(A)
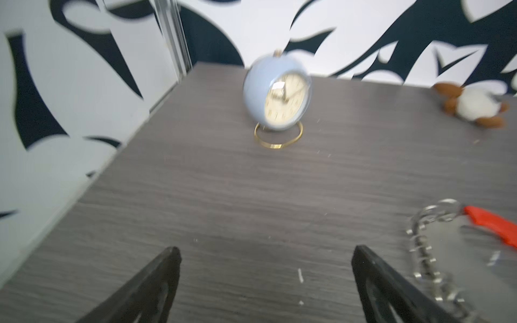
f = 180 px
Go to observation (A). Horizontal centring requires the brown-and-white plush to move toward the left.
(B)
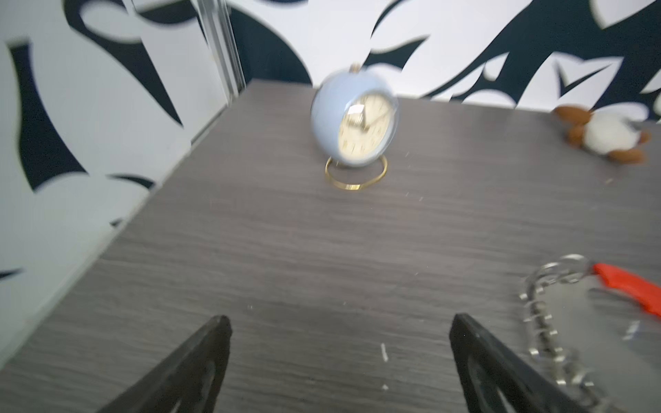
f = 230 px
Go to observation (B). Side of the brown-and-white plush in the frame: right.
